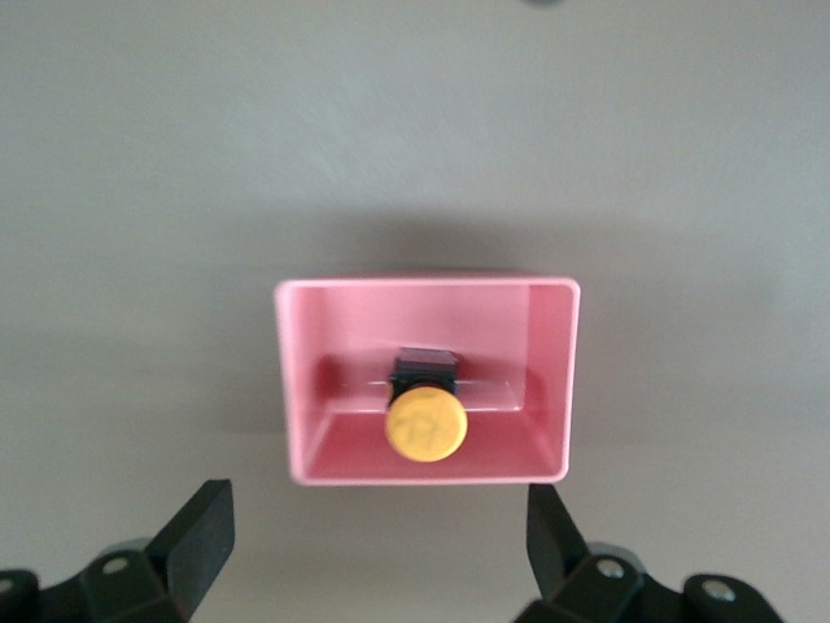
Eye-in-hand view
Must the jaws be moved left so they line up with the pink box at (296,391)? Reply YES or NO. YES.
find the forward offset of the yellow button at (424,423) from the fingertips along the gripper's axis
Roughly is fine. 8 centimeters.
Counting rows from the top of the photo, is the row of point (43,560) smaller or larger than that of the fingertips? Larger.
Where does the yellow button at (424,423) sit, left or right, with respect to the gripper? Right.
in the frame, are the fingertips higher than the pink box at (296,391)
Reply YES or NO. NO.
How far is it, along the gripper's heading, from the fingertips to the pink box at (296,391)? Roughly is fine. 9 centimeters.
